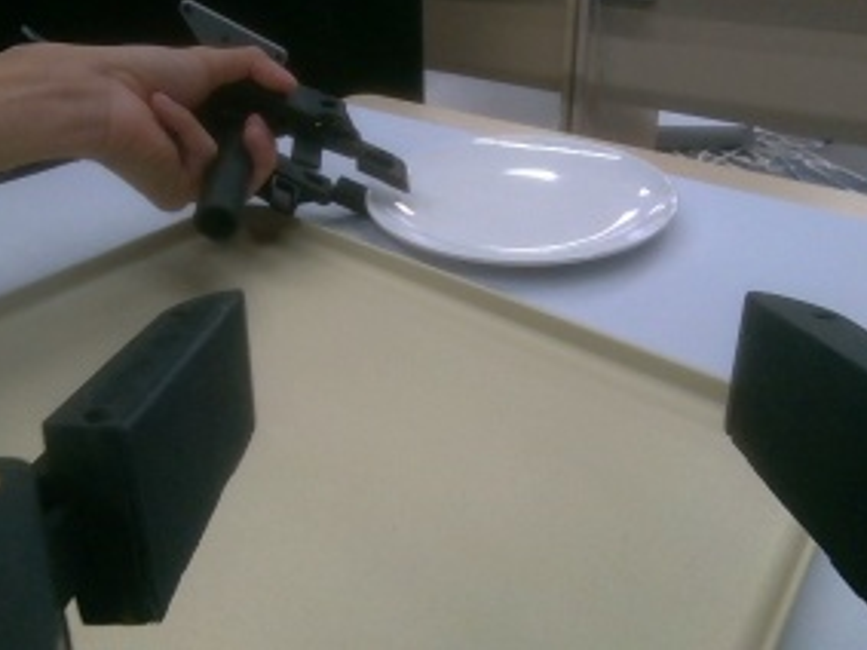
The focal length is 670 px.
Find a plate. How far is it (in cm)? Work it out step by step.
Position in the image: (525, 197)
Endpoints: (369, 200), (675, 200)
Apparent size = 675 − 369 = 306 px
Real size ≈ 19.7 cm
Distance from the camera = focal length × real size ÷ apparent size = 670 × 19.7 ÷ 306 = 43.1 cm
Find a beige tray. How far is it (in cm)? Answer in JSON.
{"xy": [497, 495], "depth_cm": 24.5}
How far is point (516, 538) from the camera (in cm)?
22.9
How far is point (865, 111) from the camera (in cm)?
100.3
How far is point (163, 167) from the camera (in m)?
0.351
